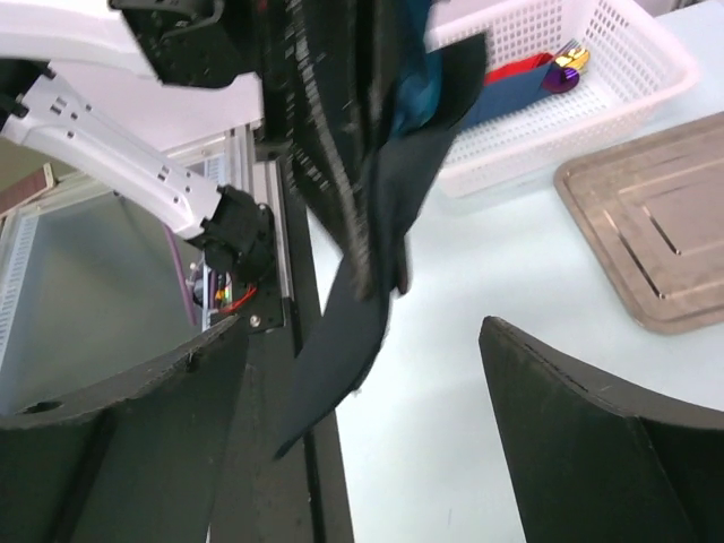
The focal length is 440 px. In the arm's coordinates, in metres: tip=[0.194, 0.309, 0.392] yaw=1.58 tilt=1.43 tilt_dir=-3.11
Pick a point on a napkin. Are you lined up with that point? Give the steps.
Napkin: at (341, 353)
Spot straight below the gripper: (438, 470)
Error right in the image ≈ -0.020 m
Error up in the image ≈ 0.007 m
Image right, in the arm's axes = (cos(yaw), sin(yaw)) = (cos(1.58), sin(1.58)) = (-0.009, 1.000)
Image up, in the arm's axes = (-sin(yaw), cos(yaw)) = (-1.000, -0.009)
Move = error right * image right + error up * image up = -0.020 * (-0.009, 1.000) + 0.007 * (-1.000, -0.009) = (-0.007, -0.020) m
New position = tip + move = (0.194, 0.309) + (-0.007, -0.020) = (0.187, 0.289) m
Distance to move = sqrt((-0.007)^2 + (-0.020)^2) = 0.021 m
Lined up (within 0.02 m)? 0.021 >= 0.02, so no
